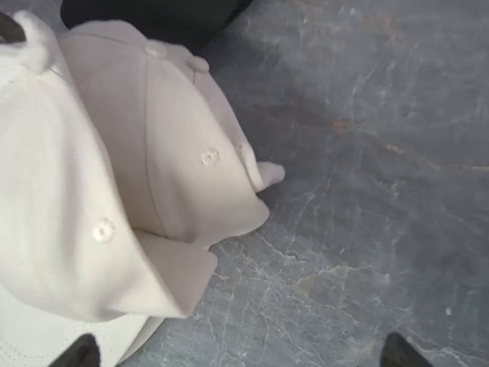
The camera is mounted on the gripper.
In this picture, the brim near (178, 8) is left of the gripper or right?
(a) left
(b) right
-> (a) left
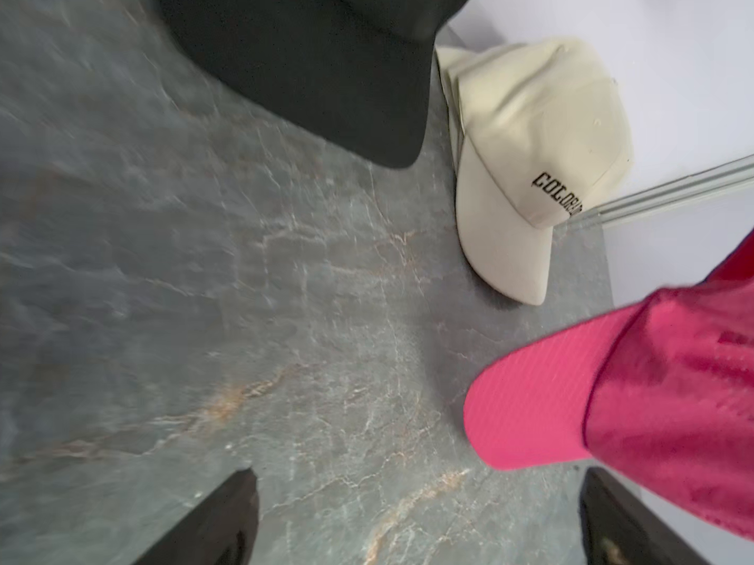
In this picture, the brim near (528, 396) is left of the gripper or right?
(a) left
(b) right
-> (b) right
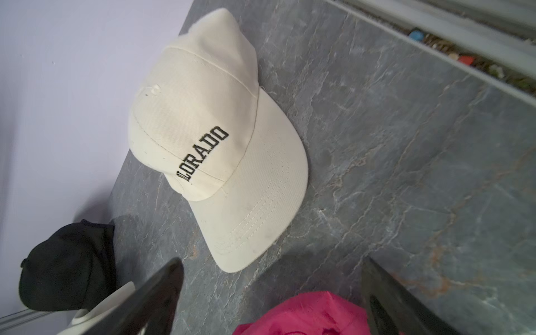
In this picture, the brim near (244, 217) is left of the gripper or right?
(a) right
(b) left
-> (b) left
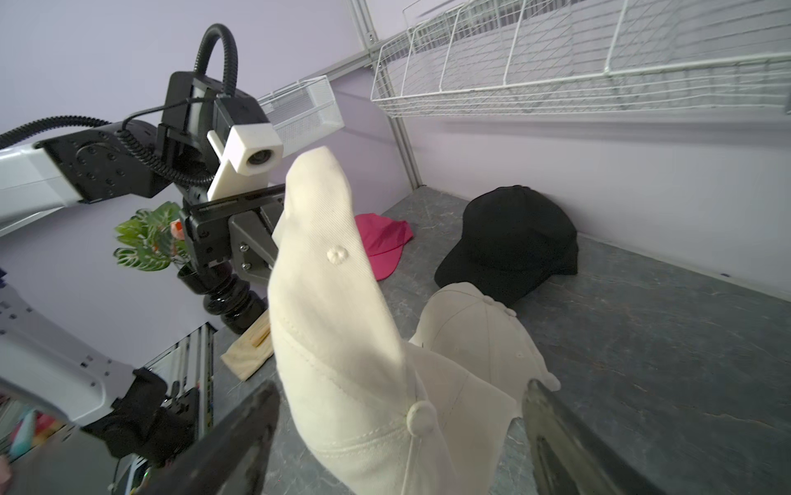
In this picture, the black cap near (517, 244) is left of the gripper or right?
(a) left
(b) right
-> (b) right
